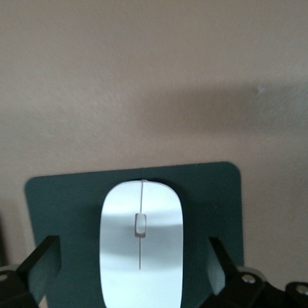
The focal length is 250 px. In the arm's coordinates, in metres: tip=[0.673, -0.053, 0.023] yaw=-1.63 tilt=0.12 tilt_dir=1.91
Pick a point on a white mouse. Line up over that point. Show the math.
White mouse: pixel (142, 244)
Spot straight below the gripper: (134, 249)
Offset right in the picture ≈ 0.006 m
Offset up in the picture ≈ 0.003 m
Picture right, in the arm's axes = (cos(yaw), sin(yaw)) = (cos(-1.63), sin(-1.63)) = (-0.059, -0.998)
Picture up, in the arm's axes = (-sin(yaw), cos(yaw)) = (0.998, -0.059)
Move = offset right × picture right + offset up × picture up = 0.006 × (-0.059, -0.998) + 0.003 × (0.998, -0.059) = (0.003, -0.006) m
Goal = tip + move = (0.673, -0.053) + (0.003, -0.006) = (0.676, -0.059) m
Distance to move = √(0.003² + (-0.006)²) = 0.007 m
Lined up before moving (within 0.02 m)? 0.007 < 0.02, so yes
